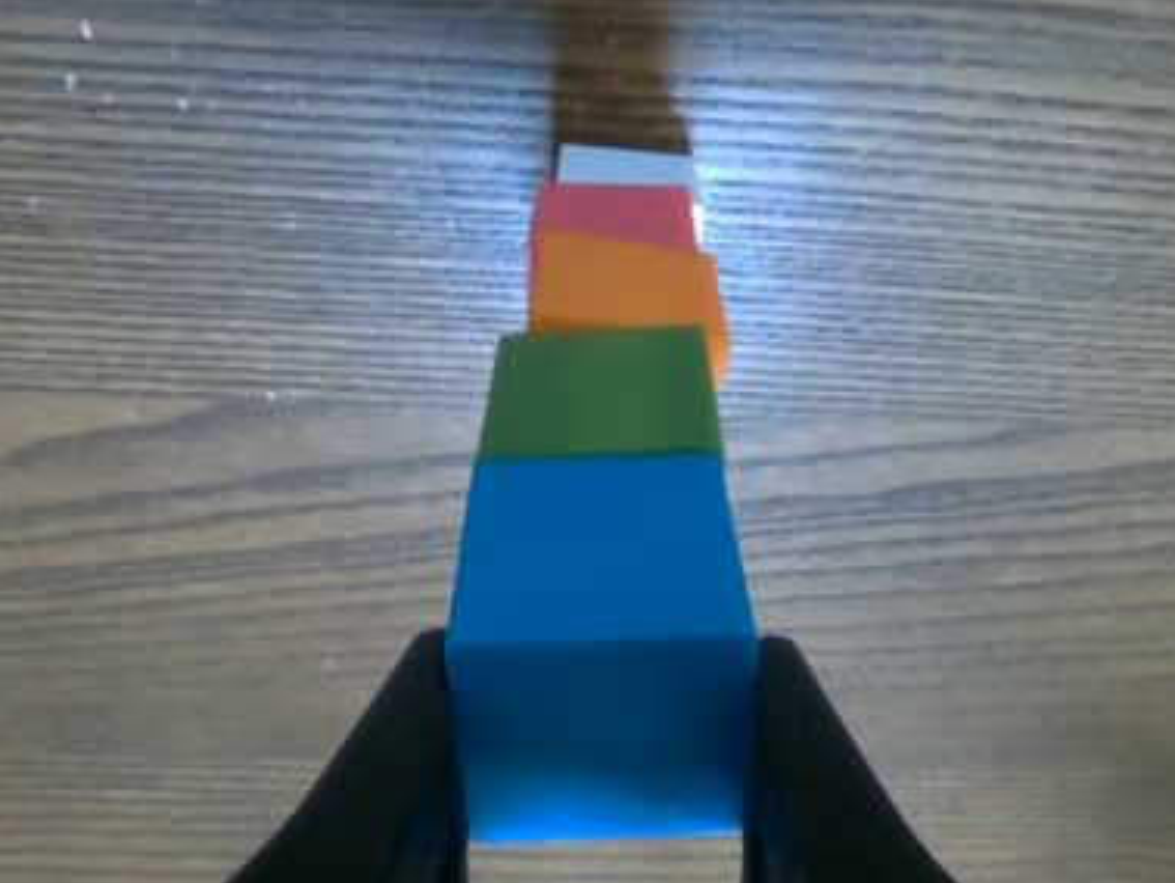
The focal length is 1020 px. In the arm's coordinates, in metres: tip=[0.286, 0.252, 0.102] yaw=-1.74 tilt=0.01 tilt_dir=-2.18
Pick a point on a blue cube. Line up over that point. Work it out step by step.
Blue cube: pixel (604, 607)
Spot straight below the gripper: (617, 677)
Offset right in the image ~ -0.001 m
Offset up in the image ~ 0.016 m
Image right, in the arm's axes = (cos(yaw), sin(yaw)) = (cos(-1.74), sin(-1.74)) = (-0.168, -0.986)
Image up, in the arm's axes = (-sin(yaw), cos(yaw)) = (0.986, -0.168)
Move = offset right * image right + offset up * image up = -0.001 * (-0.168, -0.986) + 0.016 * (0.986, -0.168) = (0.016, -0.002) m
Target = tip + move = (0.286, 0.252) + (0.016, -0.002) = (0.302, 0.250) m
Distance to move = sqrt(0.016**2 + (-0.002)**2) = 0.016 m
Lined up before moving (within 0.02 m)? 0.016 < 0.02, so yes
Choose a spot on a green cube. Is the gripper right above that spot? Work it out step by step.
Green cube: pixel (604, 393)
Spot straight below the gripper: (617, 677)
Offset right in the image ~ -0.001 m
Offset up in the image ~ 0.019 m
Image right, in the arm's axes = (cos(yaw), sin(yaw)) = (cos(-1.74), sin(-1.74)) = (-0.168, -0.986)
Image up, in the arm's axes = (-sin(yaw), cos(yaw)) = (0.986, -0.168)
Move = offset right * image right + offset up * image up = -0.001 * (-0.168, -0.986) + 0.019 * (0.986, -0.168) = (0.019, -0.002) m
Target = tip + move = (0.286, 0.252) + (0.019, -0.002) = (0.305, 0.250) m
Distance to move = sqrt(0.019**2 + (-0.002)**2) = 0.019 m
Lined up (within 0.02 m)? 0.019 < 0.02, so yes
